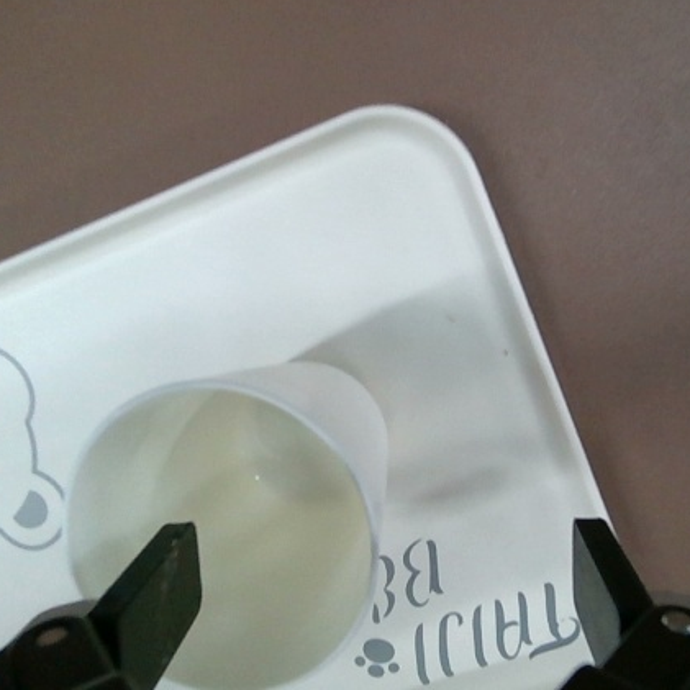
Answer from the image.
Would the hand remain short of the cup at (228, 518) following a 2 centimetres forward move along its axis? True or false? True
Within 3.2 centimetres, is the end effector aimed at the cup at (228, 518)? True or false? False
